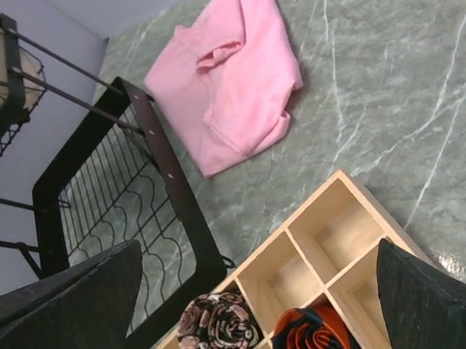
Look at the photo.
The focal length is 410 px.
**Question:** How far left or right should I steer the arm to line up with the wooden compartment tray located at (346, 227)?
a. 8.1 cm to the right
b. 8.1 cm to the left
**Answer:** a.

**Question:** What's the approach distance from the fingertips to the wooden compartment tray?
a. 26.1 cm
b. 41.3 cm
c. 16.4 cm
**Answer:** c.

